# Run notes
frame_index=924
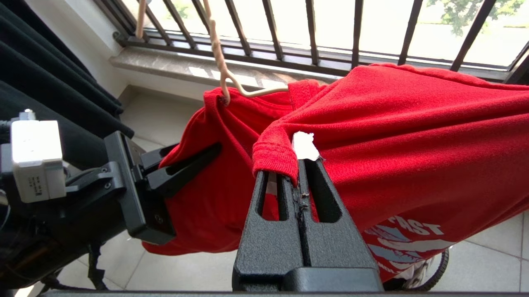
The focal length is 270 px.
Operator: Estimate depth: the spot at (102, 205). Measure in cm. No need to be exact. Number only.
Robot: 22
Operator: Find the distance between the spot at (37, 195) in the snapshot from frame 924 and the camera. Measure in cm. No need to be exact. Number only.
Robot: 18
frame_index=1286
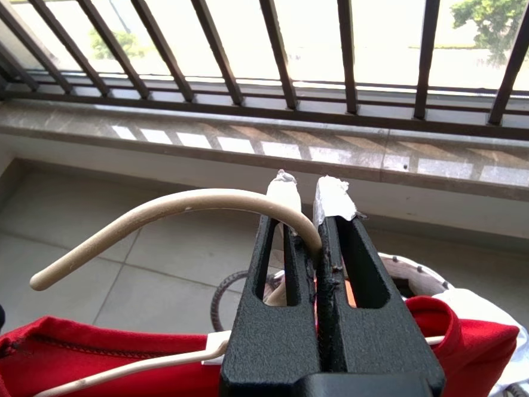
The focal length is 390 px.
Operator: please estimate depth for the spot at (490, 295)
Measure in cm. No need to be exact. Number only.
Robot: 87
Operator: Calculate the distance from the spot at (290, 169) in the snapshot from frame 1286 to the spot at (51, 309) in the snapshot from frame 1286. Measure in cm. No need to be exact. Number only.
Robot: 88
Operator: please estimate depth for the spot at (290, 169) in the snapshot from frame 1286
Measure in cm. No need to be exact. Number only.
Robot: 90
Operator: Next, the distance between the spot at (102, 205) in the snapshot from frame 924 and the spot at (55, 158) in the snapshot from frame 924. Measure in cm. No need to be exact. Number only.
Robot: 6
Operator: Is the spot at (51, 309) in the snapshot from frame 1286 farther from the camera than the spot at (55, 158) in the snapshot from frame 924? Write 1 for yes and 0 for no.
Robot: 1
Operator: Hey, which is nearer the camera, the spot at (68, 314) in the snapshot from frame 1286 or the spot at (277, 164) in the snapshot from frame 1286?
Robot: spot at (277, 164) in the snapshot from frame 1286
